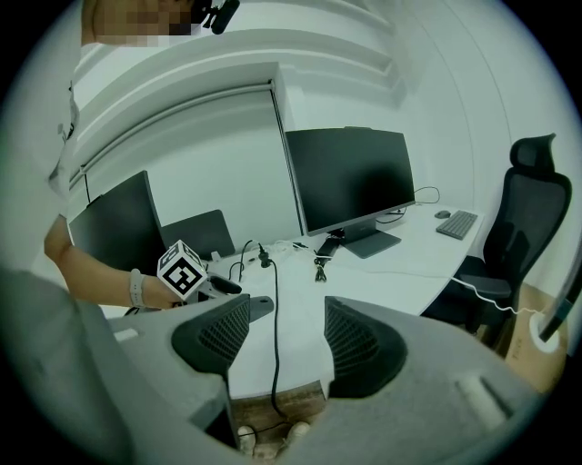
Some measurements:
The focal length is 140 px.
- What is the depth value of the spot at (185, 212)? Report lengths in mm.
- 794 millimetres
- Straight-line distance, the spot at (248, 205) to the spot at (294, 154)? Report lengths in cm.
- 58.8 centimetres
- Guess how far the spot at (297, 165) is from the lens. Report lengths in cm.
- 37.3 centimetres
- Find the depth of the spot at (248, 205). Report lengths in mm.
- 878 millimetres
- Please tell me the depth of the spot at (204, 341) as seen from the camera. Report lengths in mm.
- 44 millimetres
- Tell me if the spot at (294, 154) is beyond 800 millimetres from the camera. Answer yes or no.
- No
